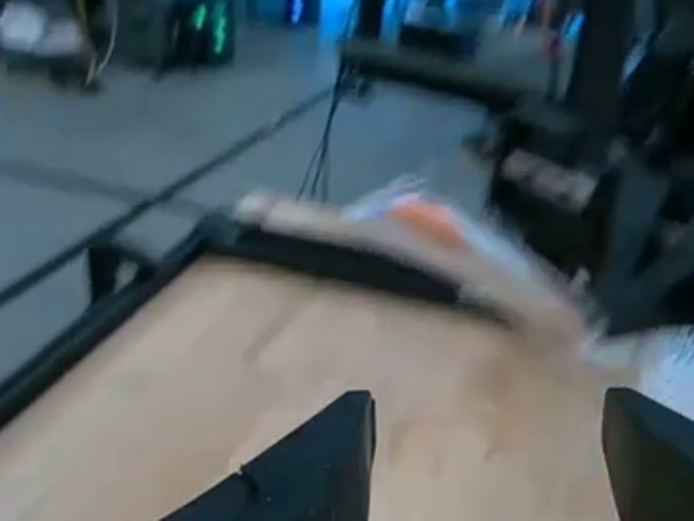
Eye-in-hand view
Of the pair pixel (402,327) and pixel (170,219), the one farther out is pixel (170,219).
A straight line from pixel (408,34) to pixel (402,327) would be 664 millimeters long.
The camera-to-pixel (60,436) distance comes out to 464 millimeters.
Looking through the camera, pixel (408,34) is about 1105 millimeters away.
